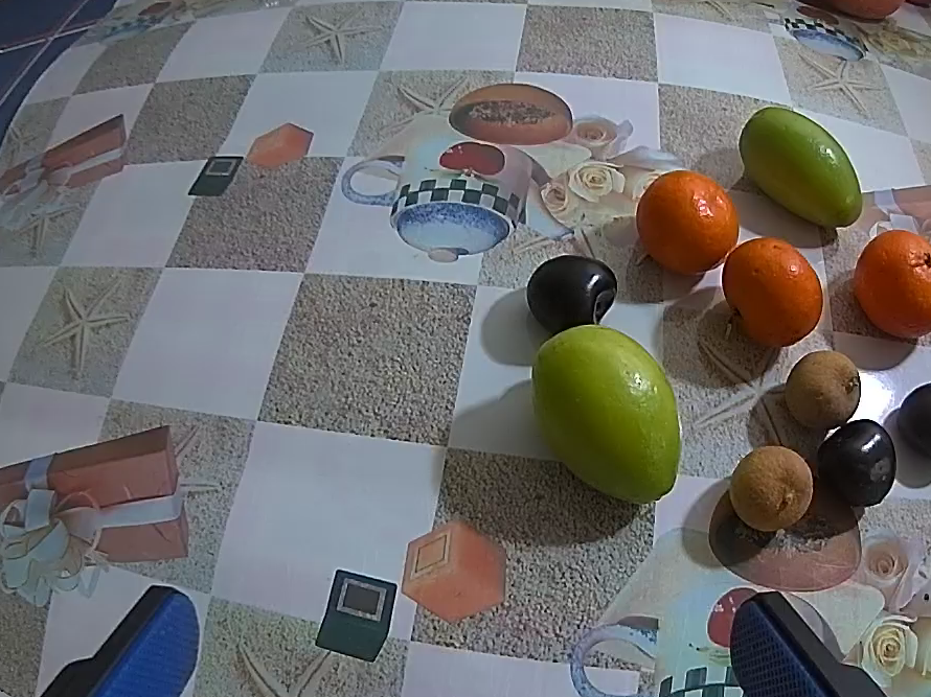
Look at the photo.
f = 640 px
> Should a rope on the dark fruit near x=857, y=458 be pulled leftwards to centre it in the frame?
yes
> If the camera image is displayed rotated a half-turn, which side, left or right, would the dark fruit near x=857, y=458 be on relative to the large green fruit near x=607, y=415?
left
